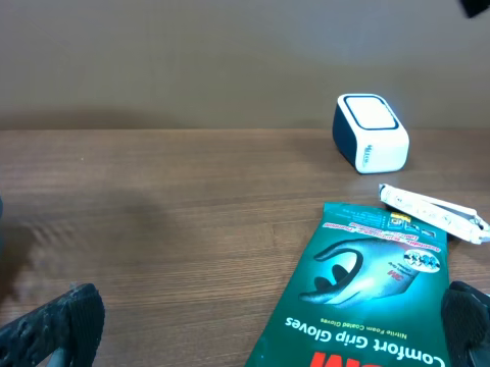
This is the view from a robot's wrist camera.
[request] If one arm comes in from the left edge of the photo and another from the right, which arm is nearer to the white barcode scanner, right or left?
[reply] Right.
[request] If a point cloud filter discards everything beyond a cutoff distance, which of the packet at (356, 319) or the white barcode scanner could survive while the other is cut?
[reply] The packet.
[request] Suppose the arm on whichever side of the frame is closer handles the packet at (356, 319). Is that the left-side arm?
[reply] No.
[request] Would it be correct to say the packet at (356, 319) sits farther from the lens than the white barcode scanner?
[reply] No.
